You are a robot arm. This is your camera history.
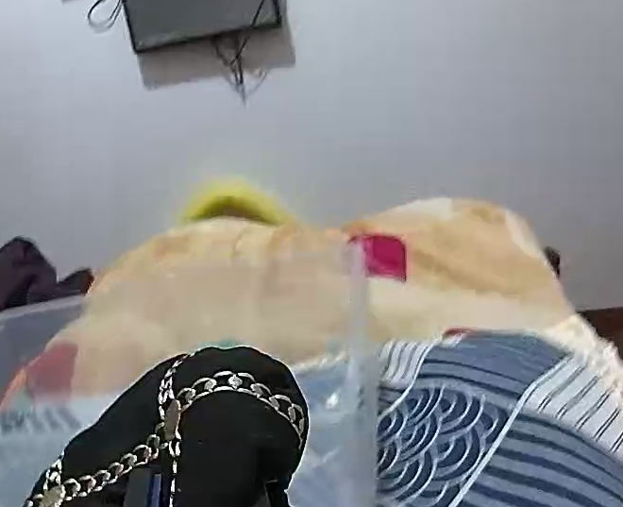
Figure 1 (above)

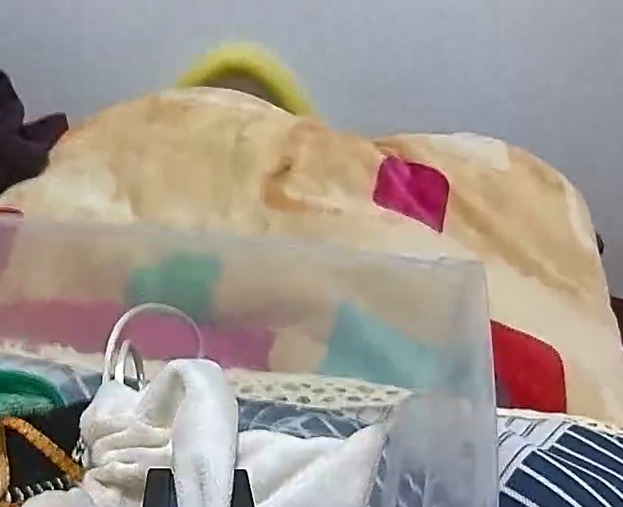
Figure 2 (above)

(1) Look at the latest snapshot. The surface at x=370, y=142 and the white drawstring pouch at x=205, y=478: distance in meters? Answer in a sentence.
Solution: The straight-line distance between the surface at x=370, y=142 and the white drawstring pouch at x=205, y=478 is 0.62 meters.
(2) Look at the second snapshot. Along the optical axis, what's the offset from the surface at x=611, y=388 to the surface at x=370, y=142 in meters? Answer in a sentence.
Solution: The depth of the surface at x=370, y=142 exceeds that of the surface at x=611, y=388 by 0.21 meters.
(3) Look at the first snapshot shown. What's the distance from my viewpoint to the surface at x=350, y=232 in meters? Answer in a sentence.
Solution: Looking through the camera, the surface at x=350, y=232 is about 0.84 meters away.
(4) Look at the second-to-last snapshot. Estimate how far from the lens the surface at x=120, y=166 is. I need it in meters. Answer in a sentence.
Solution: The surface at x=120, y=166 sits 1.60 meters from the camera.
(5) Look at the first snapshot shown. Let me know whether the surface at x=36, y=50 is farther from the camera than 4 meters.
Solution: no
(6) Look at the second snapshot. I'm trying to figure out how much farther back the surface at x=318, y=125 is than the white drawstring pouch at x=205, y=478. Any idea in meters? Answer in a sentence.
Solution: Subtracting the depth of the white drawstring pouch at x=205, y=478 from that of the surface at x=318, y=125 gives 0.60 meters.
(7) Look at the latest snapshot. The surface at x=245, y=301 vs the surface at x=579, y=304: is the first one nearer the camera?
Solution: yes
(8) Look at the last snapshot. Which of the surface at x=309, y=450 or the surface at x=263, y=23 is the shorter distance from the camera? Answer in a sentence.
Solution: Of the surface at x=309, y=450 and the surface at x=263, y=23, the one in front from the camera's view is the surface at x=309, y=450.
